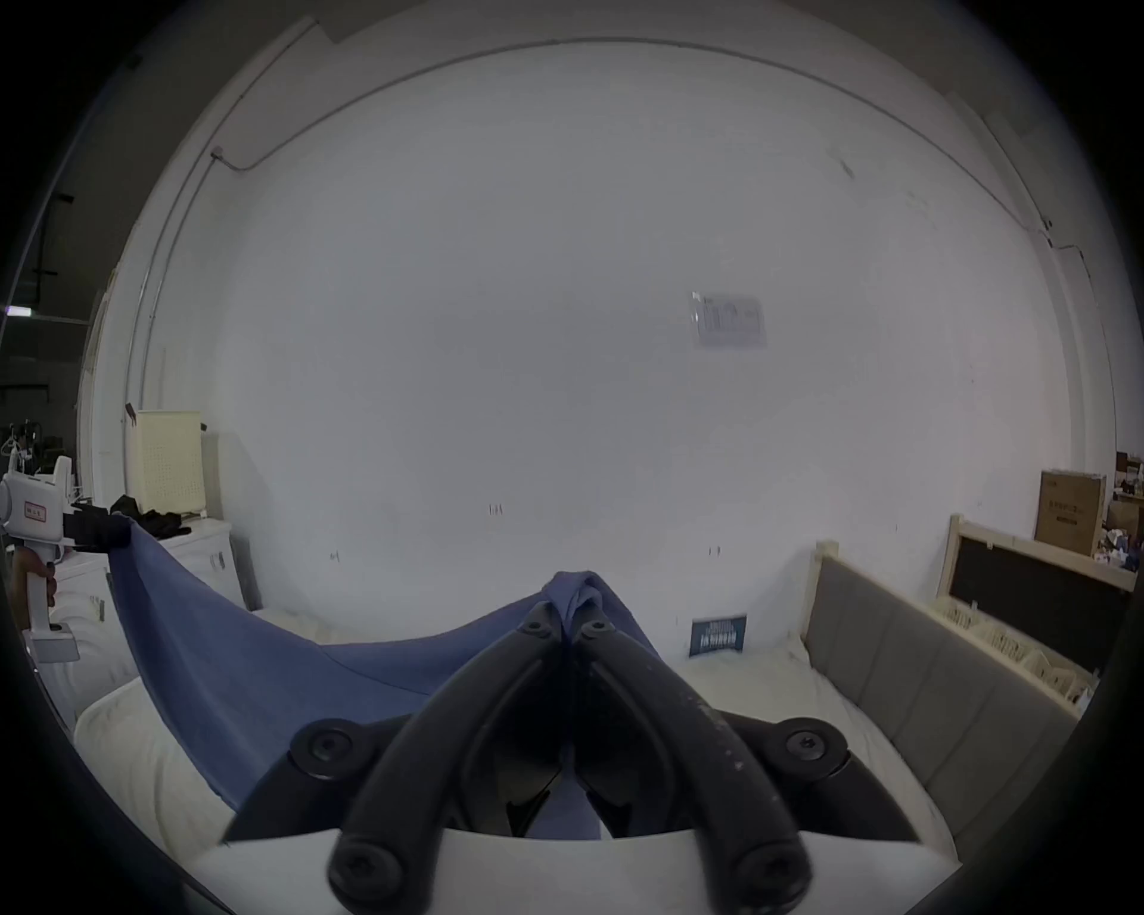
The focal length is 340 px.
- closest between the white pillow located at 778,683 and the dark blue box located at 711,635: The white pillow
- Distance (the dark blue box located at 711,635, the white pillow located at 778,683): 28 cm
